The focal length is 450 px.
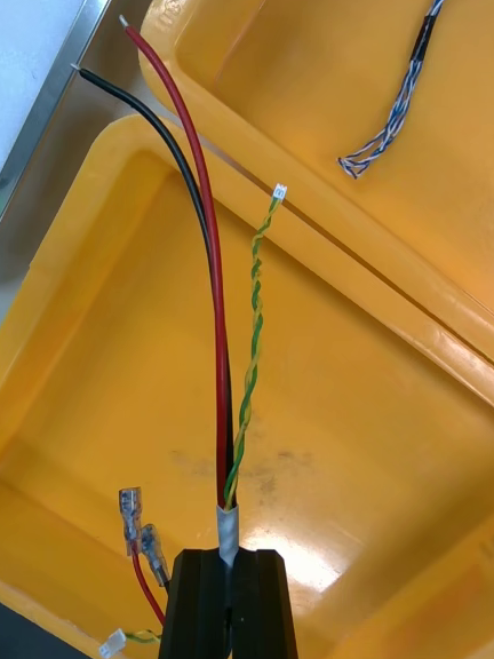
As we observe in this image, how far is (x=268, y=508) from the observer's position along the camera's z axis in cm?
31.7

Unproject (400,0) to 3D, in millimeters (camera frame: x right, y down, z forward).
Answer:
(74, -159, 223)

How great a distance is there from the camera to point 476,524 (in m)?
0.30

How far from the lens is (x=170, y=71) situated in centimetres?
18.3

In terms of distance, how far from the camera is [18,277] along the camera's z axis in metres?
0.28

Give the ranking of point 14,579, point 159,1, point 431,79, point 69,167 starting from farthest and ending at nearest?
point 14,579
point 69,167
point 431,79
point 159,1

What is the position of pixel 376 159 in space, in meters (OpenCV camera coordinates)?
(0.069, -0.090, 0.244)

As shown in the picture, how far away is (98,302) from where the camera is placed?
283 millimetres

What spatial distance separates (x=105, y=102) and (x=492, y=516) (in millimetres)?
352

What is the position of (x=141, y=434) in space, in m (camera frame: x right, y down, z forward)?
(-0.074, 0.073, 0.309)

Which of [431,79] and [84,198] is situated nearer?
[84,198]

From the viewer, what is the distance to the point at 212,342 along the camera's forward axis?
0.934 ft

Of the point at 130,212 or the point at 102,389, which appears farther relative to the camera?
the point at 102,389

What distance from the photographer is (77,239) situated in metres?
0.21

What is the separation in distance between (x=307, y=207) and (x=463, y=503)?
0.23 metres

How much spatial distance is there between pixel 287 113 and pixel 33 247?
0.557 ft

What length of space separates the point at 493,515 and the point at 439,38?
0.28 meters

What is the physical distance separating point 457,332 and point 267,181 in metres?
0.11

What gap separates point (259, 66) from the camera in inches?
9.32

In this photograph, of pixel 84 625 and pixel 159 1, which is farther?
pixel 84 625

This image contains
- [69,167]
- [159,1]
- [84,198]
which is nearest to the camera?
[159,1]

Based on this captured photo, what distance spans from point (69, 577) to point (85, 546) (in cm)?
2.8

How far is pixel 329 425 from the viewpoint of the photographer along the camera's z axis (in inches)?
11.60
